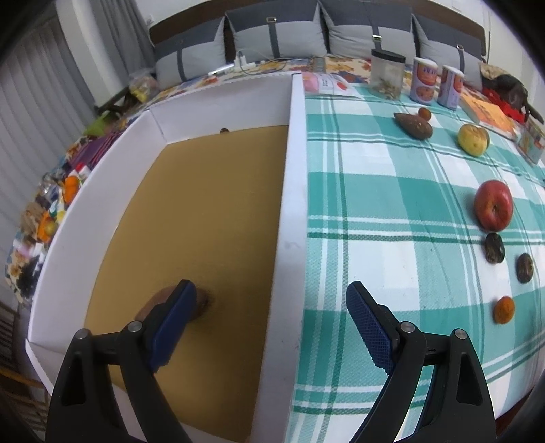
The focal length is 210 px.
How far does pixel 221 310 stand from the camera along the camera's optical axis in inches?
7.42

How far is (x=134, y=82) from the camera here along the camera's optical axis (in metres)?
0.947

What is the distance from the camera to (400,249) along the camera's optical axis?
7.55 inches

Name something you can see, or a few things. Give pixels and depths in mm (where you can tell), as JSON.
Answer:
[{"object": "red apple", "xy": [493, 204]}, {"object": "small orange", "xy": [503, 308]}, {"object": "white box", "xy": [292, 190], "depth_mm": 132}, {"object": "yellow apple", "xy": [472, 138]}, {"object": "brown fruit", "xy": [202, 301], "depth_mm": 191}]

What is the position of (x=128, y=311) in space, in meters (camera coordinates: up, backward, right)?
(-0.104, -0.198, -0.171)

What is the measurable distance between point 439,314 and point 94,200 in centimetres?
45.5

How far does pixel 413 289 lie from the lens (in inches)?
6.53

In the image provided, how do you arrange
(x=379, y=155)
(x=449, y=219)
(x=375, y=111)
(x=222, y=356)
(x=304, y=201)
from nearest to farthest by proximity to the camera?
(x=304, y=201) < (x=222, y=356) < (x=449, y=219) < (x=379, y=155) < (x=375, y=111)

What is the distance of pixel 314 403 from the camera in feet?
0.425

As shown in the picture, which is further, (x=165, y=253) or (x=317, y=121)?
(x=317, y=121)

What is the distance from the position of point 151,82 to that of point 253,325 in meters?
1.563

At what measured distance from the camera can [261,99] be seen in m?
0.315

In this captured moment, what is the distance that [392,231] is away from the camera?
205 millimetres

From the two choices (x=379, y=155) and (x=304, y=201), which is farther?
(x=379, y=155)

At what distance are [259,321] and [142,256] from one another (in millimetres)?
175

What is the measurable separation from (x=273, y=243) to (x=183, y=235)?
0.114 meters

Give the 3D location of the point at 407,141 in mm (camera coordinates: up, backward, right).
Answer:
(143, -281, 235)

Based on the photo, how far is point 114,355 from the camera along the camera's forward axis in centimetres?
5.1
